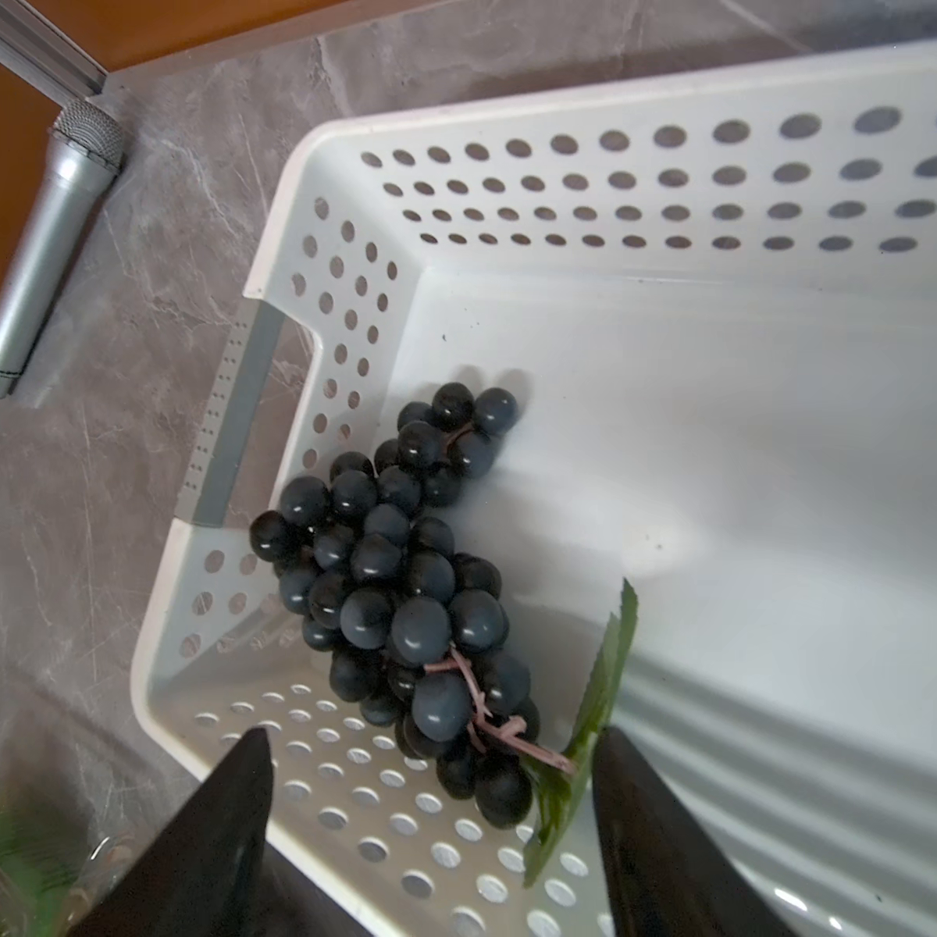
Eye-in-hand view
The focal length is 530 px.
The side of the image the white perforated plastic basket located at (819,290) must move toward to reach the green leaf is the left.
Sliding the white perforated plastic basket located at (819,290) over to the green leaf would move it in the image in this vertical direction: down.
